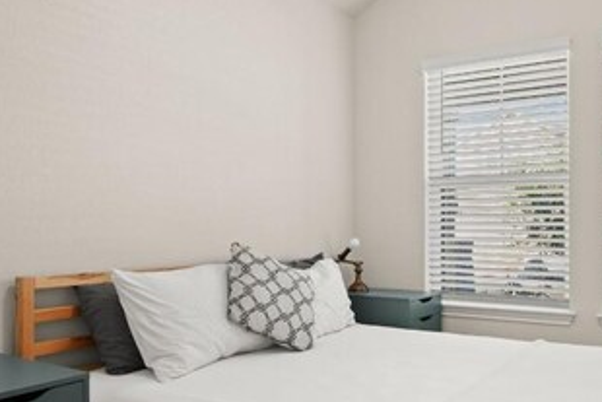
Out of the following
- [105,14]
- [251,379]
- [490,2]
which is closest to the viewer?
[251,379]

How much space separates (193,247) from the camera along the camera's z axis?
10.1 feet

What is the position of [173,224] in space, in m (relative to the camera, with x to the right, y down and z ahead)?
(-0.57, 0.11, 3.00)

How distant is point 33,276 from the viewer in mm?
2459

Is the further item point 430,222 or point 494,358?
point 430,222

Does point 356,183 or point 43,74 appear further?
point 356,183

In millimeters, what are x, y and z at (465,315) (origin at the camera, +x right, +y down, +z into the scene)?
(999, 699, 3588)

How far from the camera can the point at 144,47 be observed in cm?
291

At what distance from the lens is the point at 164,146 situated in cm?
298

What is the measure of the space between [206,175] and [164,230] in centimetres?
37

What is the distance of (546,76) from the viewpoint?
11.0 feet

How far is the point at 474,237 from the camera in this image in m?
3.63

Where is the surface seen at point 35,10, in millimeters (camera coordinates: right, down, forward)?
(-967, -710, 2538)

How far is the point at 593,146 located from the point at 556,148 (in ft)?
0.73

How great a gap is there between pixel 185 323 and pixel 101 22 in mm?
1300

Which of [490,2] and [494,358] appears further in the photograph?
[490,2]

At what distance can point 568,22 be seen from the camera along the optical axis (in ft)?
10.6

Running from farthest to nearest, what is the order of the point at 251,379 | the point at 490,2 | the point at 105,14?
the point at 490,2 > the point at 105,14 > the point at 251,379

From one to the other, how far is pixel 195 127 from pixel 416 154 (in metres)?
1.43

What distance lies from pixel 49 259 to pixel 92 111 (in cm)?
62

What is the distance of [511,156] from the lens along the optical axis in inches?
137

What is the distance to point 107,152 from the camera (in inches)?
108

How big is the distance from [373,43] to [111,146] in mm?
1970
